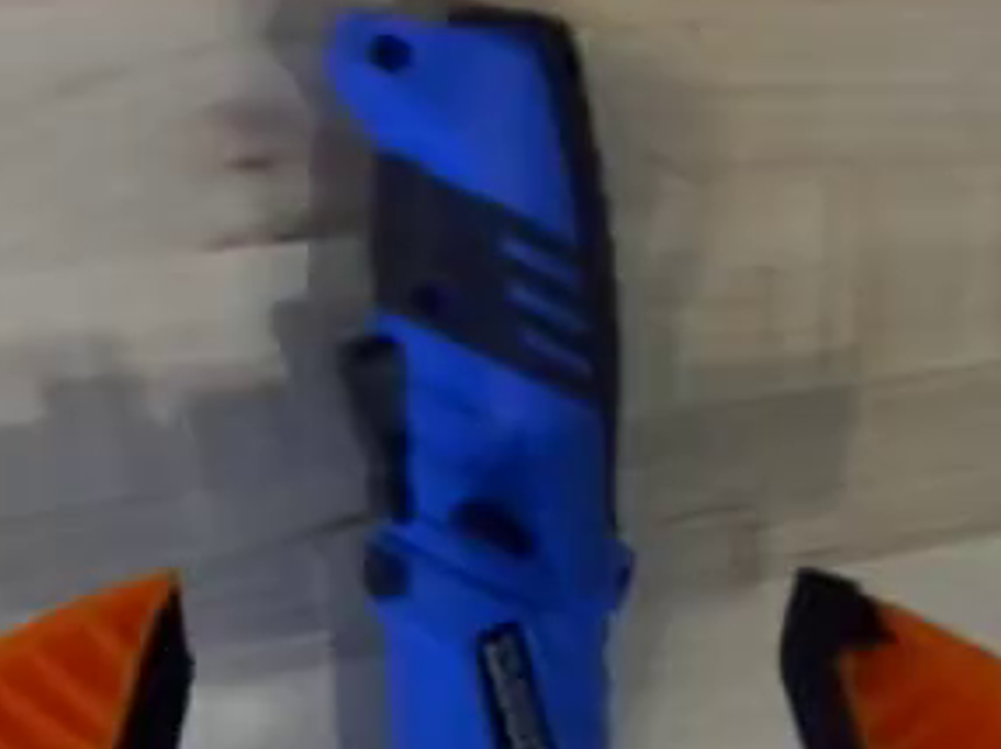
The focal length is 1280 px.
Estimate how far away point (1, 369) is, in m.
0.240
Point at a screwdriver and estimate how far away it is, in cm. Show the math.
Position in the image: (477, 477)
Edges: (372, 529), (613, 512)
Span in pixels = sqrt((613 - 372)**2 + (529 - 512)**2) = 242 px
Real span ~ 4.6 cm
Depth = focal length * real span / span in pixels = 1280 * 4.6 / 242 = 24.3 cm
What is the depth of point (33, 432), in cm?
24.6
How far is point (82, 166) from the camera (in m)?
0.232
